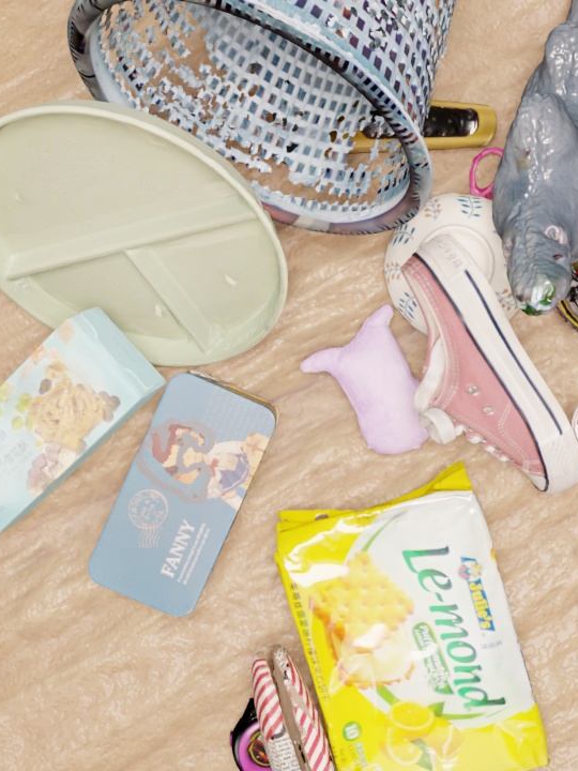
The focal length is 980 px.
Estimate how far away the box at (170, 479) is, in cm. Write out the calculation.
Edge pixels: (230, 386), (134, 600)
Actual span ≈ 17.5 cm
Span in the image = √((230 - 134)² + (600 - 386)²) = 235 px
Depth = focal length · actual span / span in the image = 980 · 17.5 / 235 = 73.0 cm
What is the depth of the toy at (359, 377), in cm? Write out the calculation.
Edge pixels: (349, 342), (420, 447)
Actual span ≈ 9.6 cm
Span in the image = √((420 - 349)² + (447 - 342)²) = 127 px
Depth = focal length · actual span / span in the image = 980 · 9.6 / 127 = 74.1 cm
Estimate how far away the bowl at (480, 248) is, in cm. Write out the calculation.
Edge pixels: (480, 197), (509, 317)
Actual span ≈ 9.2 cm
Span in the image = √((509 - 480)² + (317 - 197)²) = 123 px
Depth = focal length · actual span / span in the image = 980 · 9.2 / 123 = 73.3 cm
